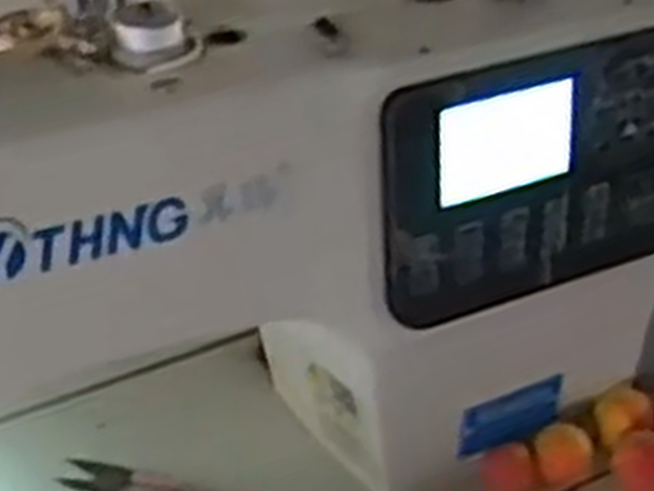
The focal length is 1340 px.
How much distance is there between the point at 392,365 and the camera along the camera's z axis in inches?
21.49

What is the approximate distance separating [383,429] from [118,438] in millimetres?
149

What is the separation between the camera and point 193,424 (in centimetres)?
65.3

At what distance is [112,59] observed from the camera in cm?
47.8

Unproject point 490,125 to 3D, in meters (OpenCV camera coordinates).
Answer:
(0.061, -0.045, 0.507)

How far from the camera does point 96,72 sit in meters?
0.47

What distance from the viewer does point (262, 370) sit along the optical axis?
0.66m

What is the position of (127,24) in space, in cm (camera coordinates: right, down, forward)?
(-7.1, -7.8, 47.8)

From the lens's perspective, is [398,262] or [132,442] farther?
[132,442]

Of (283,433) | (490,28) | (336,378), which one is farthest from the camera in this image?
(283,433)

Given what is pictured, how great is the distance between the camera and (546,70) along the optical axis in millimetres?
518

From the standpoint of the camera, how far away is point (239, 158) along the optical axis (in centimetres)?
47.6

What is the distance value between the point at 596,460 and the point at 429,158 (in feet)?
0.63

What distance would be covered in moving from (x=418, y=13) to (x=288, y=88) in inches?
2.80

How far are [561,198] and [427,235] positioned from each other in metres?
0.06

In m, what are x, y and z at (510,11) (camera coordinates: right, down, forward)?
(0.071, -0.090, 0.523)

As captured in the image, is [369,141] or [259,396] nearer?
[369,141]

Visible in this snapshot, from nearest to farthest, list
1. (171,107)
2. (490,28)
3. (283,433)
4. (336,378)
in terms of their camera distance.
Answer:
(171,107) < (490,28) < (336,378) < (283,433)

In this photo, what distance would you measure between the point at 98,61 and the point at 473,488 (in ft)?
0.87

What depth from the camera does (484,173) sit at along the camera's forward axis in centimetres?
51.5

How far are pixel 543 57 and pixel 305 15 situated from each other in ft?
0.30

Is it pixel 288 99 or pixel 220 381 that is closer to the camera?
pixel 288 99

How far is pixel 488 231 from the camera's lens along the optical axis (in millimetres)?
527
